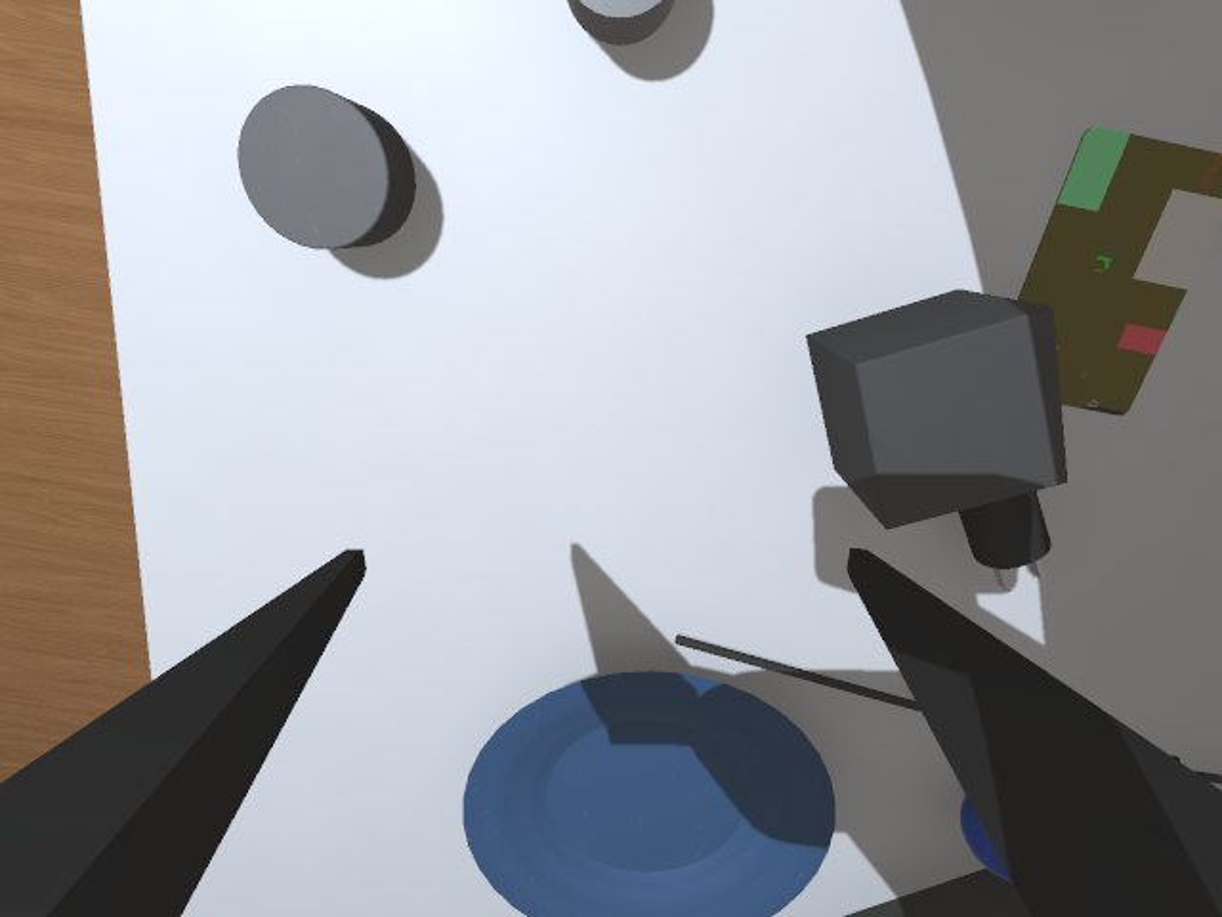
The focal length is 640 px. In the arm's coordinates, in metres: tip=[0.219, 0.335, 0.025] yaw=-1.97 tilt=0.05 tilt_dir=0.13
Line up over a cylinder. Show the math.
Cylinder: pixel (325, 169)
Where the gripper would land: (614, 420)
Error right in the image ≈ -0.083 m
Error up in the image ≈ 0.083 m
Image right, in the arm's axes = (cos(yaw), sin(yaw)) = (cos(-1.97), sin(-1.97)) = (-0.389, -0.921)
Image up, in the arm's axes = (-sin(yaw), cos(yaw)) = (0.921, -0.389)
Move = error right · image right + error up · image up = -0.083 · (-0.389, -0.921) + 0.083 · (0.921, -0.389) = (0.109, 0.044) m
Goal = tip + move = (0.219, 0.335) + (0.109, 0.044) = (0.328, 0.379) m
Length of the move = √(0.109² + 0.044²) = 0.118 m
Lined up already (within 0.02 m)? 0.118 ≥ 0.02, so no
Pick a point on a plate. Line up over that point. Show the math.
Plate: pixel (648, 801)
Where the gripper would land: (614, 420)
Error right in the image ≈ 0.016 m
Error up in the image ≈ -0.180 m
Image right, in the arm's axes = (cos(yaw), sin(yaw)) = (cos(-1.97), sin(-1.97)) = (-0.389, -0.921)
Image up, in the arm's axes = (-sin(yaw), cos(yaw)) = (0.921, -0.389)
Move = error right · image right + error up · image up = 0.016 · (-0.389, -0.921) + (-0.180) · (0.921, -0.389) = (-0.172, 0.055) m
Goal = tip + move = (0.219, 0.335) + (-0.172, 0.055) = (0.047, 0.390) m
Length of the move = √((-0.172)² + 0.055²) = 0.181 m
Lined up already (within 0.02 m)? 0.181 ≥ 0.02, so no
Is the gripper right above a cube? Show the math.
Cube: pixel (942, 404)
Where the gripper would land: (614, 420)
Error right in the image ≈ 0.092 m
Error up in the image ≈ 0.021 m
Image right, in the arm's axes = (cos(yaw), sin(yaw)) = (cos(-1.97), sin(-1.97)) = (-0.389, -0.921)
Image up, in the arm's axes = (-sin(yaw), cos(yaw)) = (0.921, -0.389)
Move = error right · image right + error up · image up = 0.092 · (-0.389, -0.921) + 0.021 · (0.921, -0.389) = (-0.016, -0.093) m
Goal = tip + move = (0.219, 0.335) + (-0.016, -0.093) = (0.203, 0.242) m
Length of the move = √((-0.016)² + (-0.093)²) = 0.094 m
Lined up (within 0.02 m)? 0.094 ≥ 0.02, so no
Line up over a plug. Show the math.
Plug: pixel (1007, 535)
Where the gripper would land: (614, 420)
Error right in the image ≈ 0.137 m
Error up in the image ≈ -0.034 m
Image right, in the arm's axes = (cos(yaw), sin(yaw)) = (cos(-1.97), sin(-1.97)) = (-0.389, -0.921)
Image up, in the arm's axes = (-sin(yaw), cos(yaw)) = (0.921, -0.389)
Move = error right · image right + error up · image up = 0.137 · (-0.389, -0.921) + (-0.034) · (0.921, -0.389) = (-0.085, -0.113) m
Goal = tip + move = (0.219, 0.335) + (-0.085, -0.113) = (0.134, 0.222) m
Length of the move = √((-0.085)² + (-0.113)²) = 0.141 m
Lined up already (within 0.02 m)? 0.141 ≥ 0.02, so no
